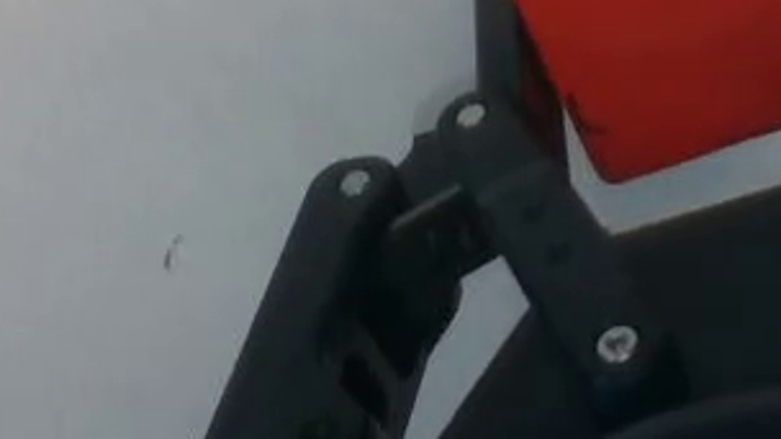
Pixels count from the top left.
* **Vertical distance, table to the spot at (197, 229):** 0 mm
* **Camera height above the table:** 401 mm
